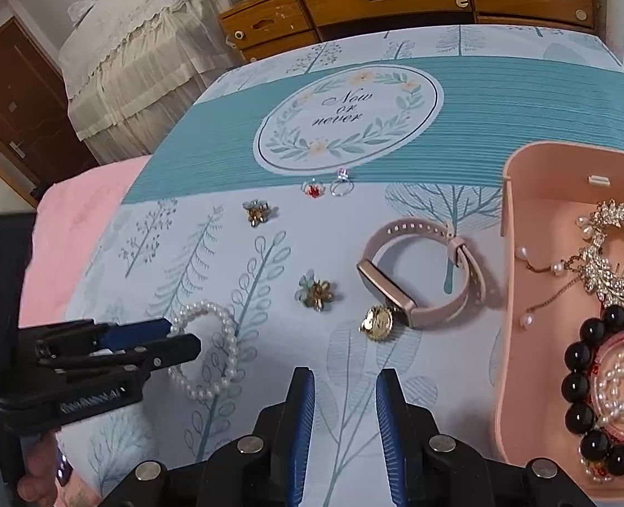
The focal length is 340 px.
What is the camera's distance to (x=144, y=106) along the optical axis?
4.641 feet

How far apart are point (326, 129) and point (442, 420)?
0.911ft

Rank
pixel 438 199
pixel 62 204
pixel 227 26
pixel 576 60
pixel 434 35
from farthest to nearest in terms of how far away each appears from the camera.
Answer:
pixel 62 204 > pixel 227 26 > pixel 434 35 > pixel 576 60 > pixel 438 199

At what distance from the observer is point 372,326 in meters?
0.183

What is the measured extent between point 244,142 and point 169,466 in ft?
1.090

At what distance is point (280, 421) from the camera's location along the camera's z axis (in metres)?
0.077

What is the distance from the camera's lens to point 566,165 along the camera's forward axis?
0.153 m

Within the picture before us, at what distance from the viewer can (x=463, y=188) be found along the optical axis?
0.709ft

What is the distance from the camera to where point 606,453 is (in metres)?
0.084

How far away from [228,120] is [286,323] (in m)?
0.340

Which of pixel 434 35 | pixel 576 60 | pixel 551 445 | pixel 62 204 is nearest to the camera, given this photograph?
pixel 551 445

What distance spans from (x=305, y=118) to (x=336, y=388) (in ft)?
0.936

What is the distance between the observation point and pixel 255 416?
0.183 metres

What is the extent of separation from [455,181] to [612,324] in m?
0.143

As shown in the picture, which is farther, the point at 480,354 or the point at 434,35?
the point at 434,35

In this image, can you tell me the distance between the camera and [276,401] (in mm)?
184

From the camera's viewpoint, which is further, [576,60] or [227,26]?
[227,26]

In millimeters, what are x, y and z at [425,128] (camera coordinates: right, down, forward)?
(95, -110, 268)

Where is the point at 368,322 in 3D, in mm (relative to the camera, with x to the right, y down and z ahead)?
(32, 38, 185)

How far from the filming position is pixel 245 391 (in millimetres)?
196

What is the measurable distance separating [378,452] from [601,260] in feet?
0.528

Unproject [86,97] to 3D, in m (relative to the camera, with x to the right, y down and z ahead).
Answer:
(-1.349, -0.970, 1.530)

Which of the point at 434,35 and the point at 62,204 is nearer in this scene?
the point at 434,35
